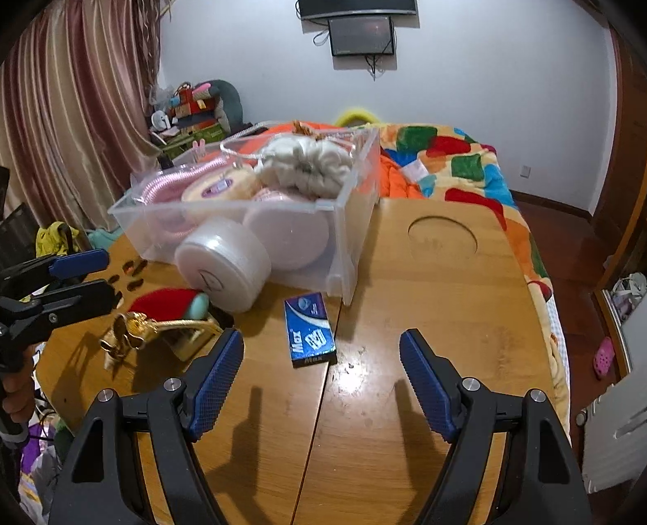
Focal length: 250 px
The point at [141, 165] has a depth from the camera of 144 cm.
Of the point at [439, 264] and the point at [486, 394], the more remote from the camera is the point at [439, 264].
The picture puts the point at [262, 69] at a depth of 139 cm.
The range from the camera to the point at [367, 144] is 18 cm.
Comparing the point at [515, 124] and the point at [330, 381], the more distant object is the point at [515, 124].
